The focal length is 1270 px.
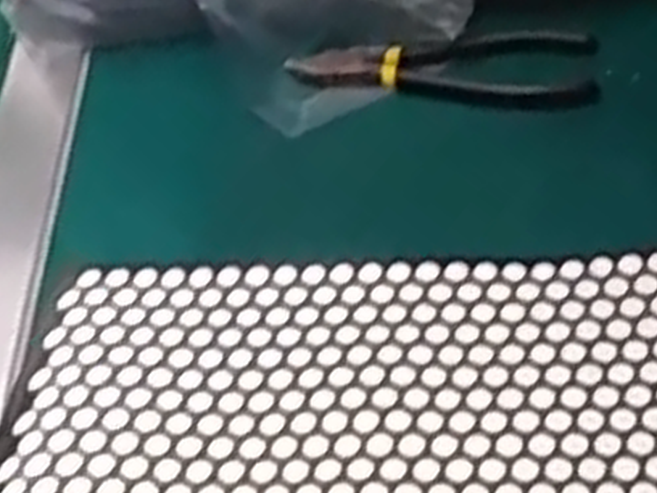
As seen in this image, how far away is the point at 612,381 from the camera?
0.50 meters

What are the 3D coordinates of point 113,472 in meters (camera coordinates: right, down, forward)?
(-0.081, 0.085, 0.506)

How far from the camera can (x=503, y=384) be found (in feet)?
1.67

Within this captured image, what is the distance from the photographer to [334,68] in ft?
2.13

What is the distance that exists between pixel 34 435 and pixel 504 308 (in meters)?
0.19

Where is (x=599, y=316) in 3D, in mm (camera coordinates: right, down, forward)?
(112, 29, 521)

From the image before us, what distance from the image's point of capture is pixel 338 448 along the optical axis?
1.639 ft

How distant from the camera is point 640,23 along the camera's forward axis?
0.62 m

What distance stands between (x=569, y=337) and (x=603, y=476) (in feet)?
0.21

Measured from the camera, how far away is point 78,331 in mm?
556

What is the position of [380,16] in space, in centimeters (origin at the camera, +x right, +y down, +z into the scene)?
(2.6, -11.6, 63.9)

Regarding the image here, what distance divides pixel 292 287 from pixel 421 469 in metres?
0.11

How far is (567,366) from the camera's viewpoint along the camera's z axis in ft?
1.67

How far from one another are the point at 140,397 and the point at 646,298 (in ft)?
0.69

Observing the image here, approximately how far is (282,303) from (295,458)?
0.08m

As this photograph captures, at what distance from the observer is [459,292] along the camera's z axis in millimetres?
540

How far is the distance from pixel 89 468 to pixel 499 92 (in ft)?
0.87

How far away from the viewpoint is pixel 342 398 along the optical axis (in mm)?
516
